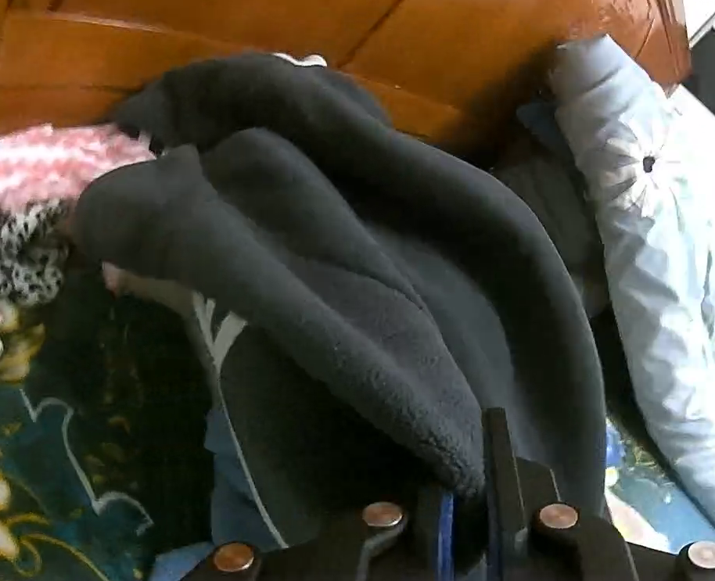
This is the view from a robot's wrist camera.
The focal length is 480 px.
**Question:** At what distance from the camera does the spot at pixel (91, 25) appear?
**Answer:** 23.7 centimeters

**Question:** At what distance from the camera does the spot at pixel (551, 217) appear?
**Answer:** 58.8 centimeters

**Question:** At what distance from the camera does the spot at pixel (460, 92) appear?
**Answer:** 54.0 centimeters

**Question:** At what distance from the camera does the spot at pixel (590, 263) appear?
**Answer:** 57.9 centimeters

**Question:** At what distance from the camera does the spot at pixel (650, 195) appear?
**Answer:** 48.4 centimeters

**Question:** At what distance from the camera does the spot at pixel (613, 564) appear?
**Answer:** 5.7 centimeters

